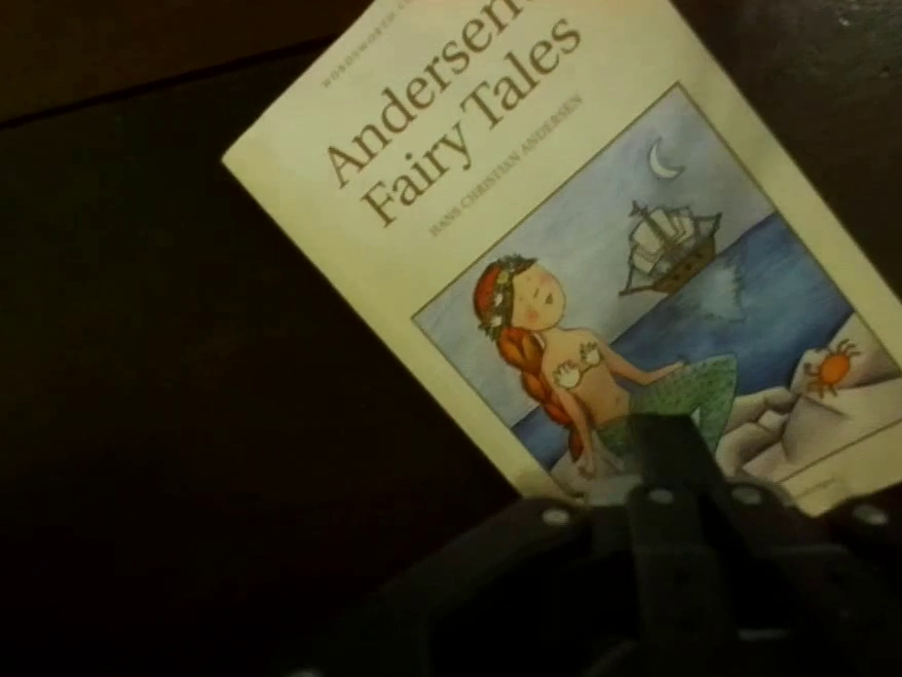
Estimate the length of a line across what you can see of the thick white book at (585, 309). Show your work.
True span ≈ 12.5 cm
Endpoints: (459, 422), (775, 139)
Apparent span = √((775 - 459)² + (422 - 139)²) = 424 px
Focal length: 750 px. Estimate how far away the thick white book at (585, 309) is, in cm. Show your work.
Distance from the camera = focal length · true span / apparent span = 750 · 12.5 / 424 = 22.1 cm
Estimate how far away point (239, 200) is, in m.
0.245
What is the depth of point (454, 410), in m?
0.242
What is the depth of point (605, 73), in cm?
21.0
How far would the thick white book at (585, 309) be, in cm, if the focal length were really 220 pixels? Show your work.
Distance from the camera = focal length · true span / apparent span = 220 · 12.5 / 424 = 6.5 cm
